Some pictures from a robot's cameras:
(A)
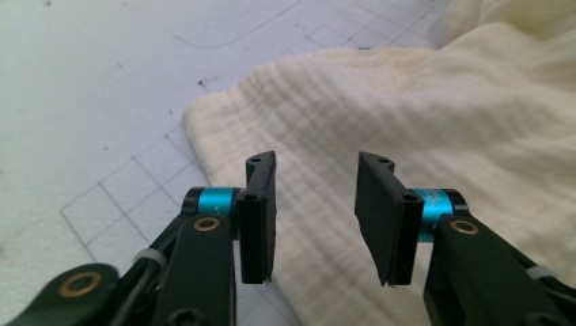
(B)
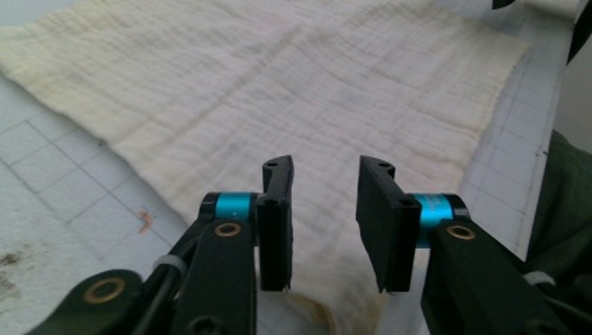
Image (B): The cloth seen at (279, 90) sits 20.0 centimeters from the camera.
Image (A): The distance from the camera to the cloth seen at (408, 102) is 13.1 centimeters.
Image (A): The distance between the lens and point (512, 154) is 12.1 centimeters.
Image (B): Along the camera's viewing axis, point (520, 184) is 17.0 centimeters out.
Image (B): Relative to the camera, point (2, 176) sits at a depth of 14.3 centimeters.
